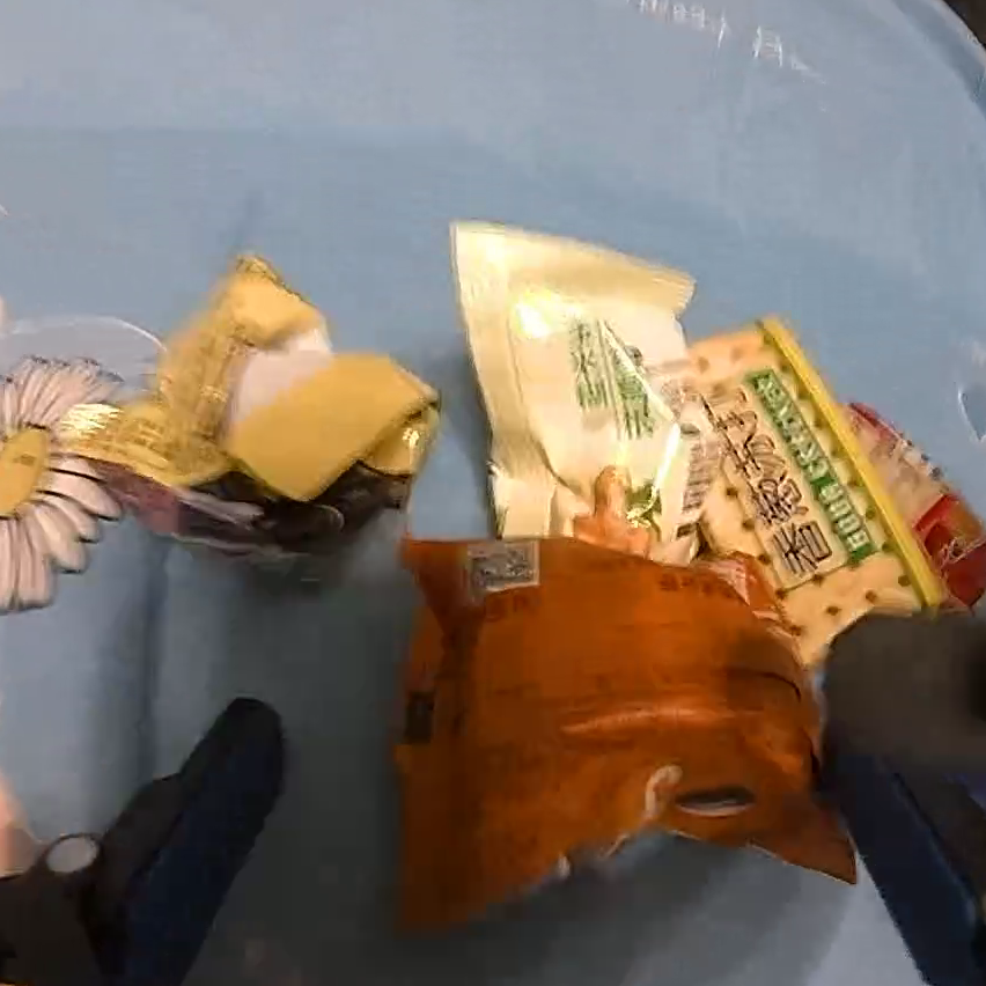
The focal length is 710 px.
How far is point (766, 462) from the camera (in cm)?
18.4
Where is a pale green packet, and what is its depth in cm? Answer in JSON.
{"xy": [573, 358], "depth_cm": 15.2}
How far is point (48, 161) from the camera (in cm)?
20.3
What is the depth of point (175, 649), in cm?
12.0
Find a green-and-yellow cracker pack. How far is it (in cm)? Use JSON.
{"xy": [815, 473], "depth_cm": 18.2}
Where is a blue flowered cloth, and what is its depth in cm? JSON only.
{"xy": [352, 45], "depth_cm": 28.3}
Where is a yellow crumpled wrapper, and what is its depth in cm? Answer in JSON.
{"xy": [293, 402], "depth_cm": 10.8}
